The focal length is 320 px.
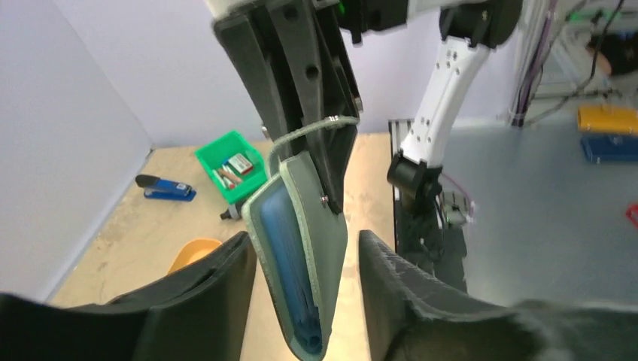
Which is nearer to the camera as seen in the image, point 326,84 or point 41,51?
point 326,84

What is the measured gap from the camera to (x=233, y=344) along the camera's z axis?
0.104 metres

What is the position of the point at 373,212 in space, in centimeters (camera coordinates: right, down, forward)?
(10.5, 6.1, 68.1)

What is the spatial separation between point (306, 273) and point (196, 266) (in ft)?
0.153

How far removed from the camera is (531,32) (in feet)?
2.060

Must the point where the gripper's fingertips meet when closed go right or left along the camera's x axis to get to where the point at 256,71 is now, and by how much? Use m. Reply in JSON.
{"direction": "left", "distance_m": 0.031}

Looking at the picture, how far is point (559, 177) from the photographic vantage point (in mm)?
651

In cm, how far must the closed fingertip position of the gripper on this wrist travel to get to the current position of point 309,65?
9.5

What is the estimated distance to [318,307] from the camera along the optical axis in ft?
0.416

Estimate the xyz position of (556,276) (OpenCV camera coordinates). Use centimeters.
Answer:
(37.9, 15.1, 52.1)

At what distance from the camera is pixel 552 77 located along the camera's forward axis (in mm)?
872

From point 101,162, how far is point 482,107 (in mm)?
982

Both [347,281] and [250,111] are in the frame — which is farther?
[250,111]

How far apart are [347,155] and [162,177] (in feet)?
2.637

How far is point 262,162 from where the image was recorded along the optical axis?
757 millimetres

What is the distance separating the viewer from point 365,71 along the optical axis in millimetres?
766

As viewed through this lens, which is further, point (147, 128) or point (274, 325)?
point (147, 128)

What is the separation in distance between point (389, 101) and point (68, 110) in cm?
77.2

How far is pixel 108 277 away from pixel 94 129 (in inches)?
15.20

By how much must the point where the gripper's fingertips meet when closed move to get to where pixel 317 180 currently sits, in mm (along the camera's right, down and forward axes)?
(4, -26, 29)

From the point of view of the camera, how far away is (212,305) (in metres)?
0.083

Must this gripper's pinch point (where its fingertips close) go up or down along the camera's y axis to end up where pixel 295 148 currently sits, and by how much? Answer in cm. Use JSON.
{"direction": "up", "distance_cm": 4.5}

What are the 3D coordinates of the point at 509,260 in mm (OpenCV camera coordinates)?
(320, 132, 552)

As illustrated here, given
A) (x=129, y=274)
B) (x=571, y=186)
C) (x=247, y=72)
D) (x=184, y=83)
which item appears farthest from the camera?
(x=184, y=83)

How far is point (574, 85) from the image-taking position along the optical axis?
2.739 feet

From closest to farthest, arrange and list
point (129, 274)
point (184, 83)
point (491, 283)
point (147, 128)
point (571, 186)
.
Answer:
point (491, 283) < point (571, 186) < point (129, 274) < point (184, 83) < point (147, 128)

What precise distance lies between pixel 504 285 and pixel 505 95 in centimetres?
46.5
